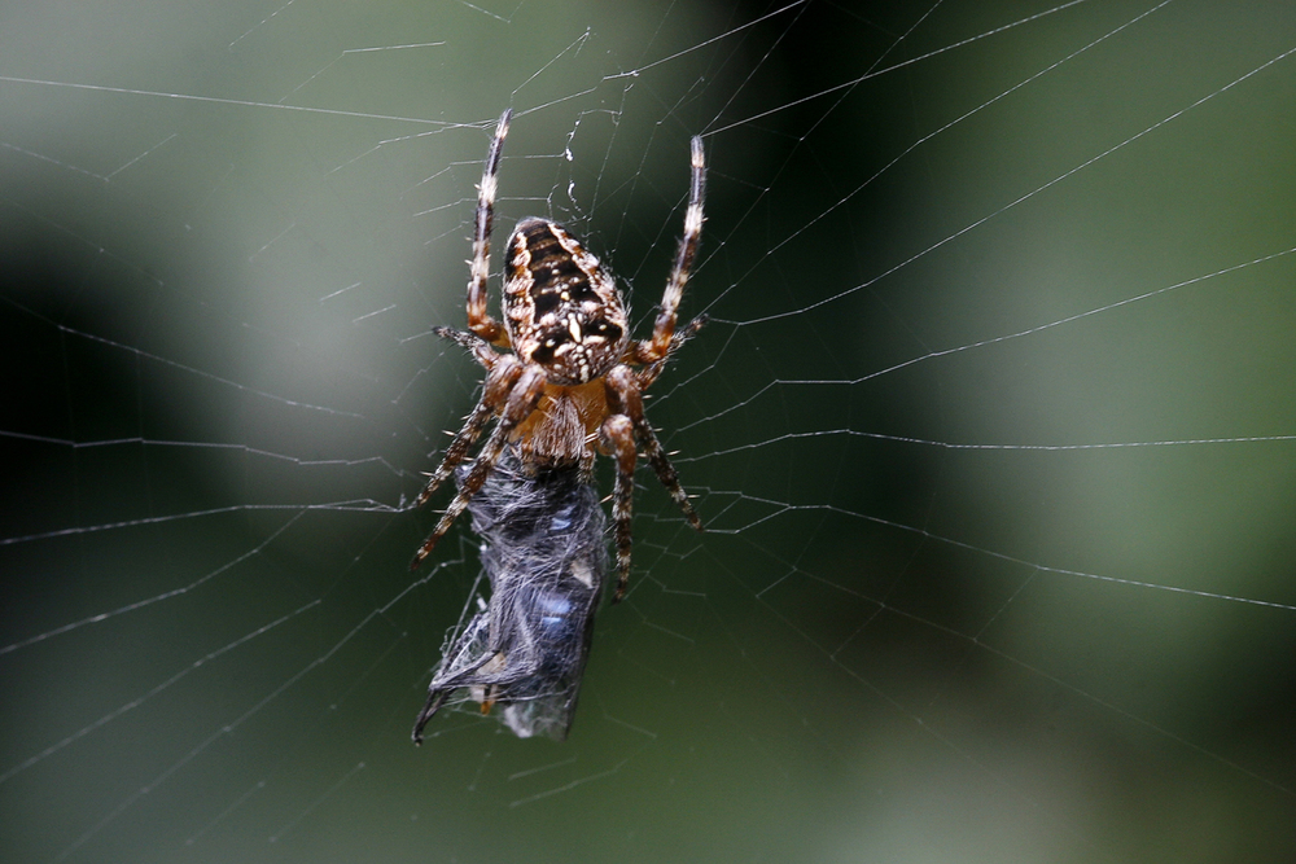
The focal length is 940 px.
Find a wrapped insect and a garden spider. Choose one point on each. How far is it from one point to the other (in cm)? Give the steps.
Wrapped insect: pixel (528, 599), depth ~ 5.3 cm
Garden spider: pixel (565, 359), depth ~ 5.3 cm
Difference in the image plane ~ 1.4 cm
Depth difference = 5.3 - 5.3 = 0.0 cm
Distance = sqrt(difference in the image plane**2 + depth difference**2) = sqrt(1.4**2 + 0.0**2) = 1.4 cm
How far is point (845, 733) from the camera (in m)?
0.05
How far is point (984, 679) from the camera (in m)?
0.05
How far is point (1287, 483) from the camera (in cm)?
3.8
